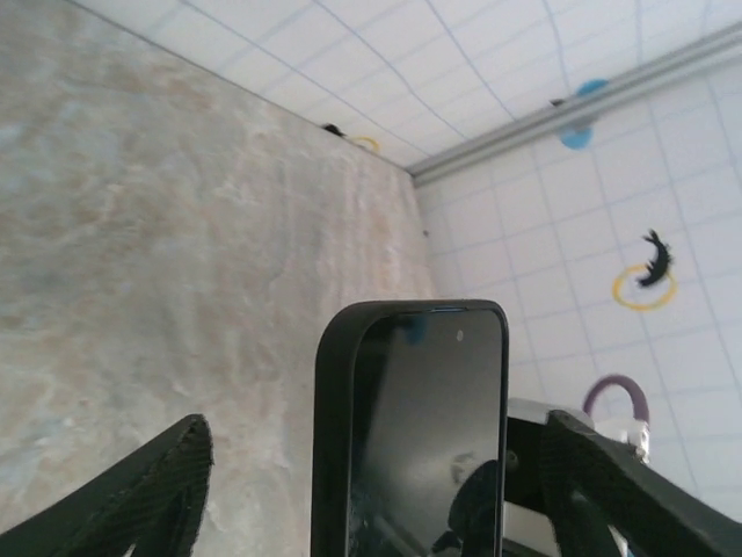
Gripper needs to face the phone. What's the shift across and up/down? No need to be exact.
You'd go 1 cm right and 1 cm down.

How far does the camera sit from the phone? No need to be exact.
About 11 cm.

